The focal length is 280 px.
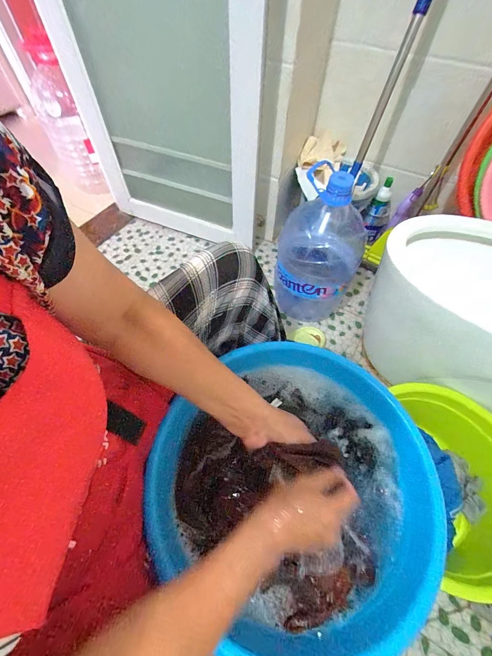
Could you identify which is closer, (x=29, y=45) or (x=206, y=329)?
(x=206, y=329)

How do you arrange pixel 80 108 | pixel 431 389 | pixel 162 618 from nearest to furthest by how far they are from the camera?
pixel 162 618, pixel 431 389, pixel 80 108

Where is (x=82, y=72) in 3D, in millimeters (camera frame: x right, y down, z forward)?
(-521, -814, 883)

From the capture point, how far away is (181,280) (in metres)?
0.47

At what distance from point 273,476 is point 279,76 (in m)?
1.03

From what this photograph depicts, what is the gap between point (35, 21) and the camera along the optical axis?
55.54 inches

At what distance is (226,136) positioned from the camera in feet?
2.73

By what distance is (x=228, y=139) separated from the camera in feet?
2.73

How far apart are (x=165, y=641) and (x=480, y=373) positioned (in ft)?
2.34

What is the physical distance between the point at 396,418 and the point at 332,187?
530 mm

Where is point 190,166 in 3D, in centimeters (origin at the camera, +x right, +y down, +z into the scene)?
(-19.6, -57.2, 98.2)

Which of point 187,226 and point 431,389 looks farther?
point 187,226

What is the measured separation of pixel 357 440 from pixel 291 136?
45.64 inches

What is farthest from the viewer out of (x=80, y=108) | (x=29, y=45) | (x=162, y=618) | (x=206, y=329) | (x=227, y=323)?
(x=29, y=45)

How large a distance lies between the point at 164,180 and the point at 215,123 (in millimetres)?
336

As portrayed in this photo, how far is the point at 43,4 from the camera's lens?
2.549 feet

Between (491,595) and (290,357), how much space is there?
0.52 meters

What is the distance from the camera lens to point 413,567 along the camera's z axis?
0.39 metres

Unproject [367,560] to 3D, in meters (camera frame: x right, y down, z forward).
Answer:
(0.179, 0.343, 0.409)

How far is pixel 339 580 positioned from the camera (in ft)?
1.30

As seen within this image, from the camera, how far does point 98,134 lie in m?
1.06

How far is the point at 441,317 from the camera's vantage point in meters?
0.56

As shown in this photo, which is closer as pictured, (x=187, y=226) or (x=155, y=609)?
(x=155, y=609)
